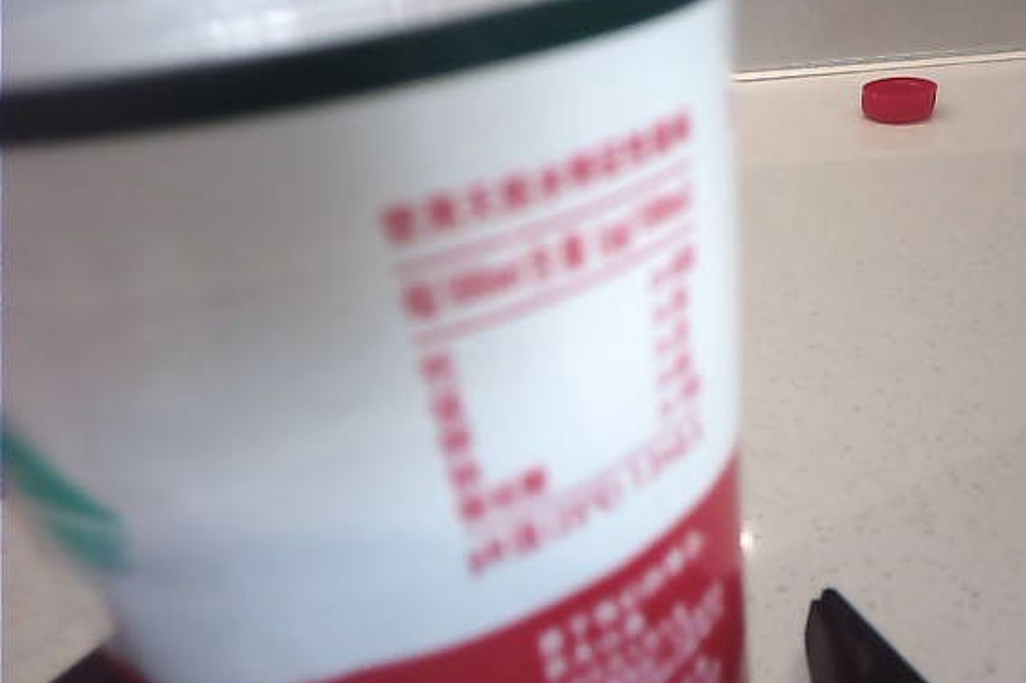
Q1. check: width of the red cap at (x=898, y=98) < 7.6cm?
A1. Yep

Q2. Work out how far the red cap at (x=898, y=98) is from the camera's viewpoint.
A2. About 0.386m

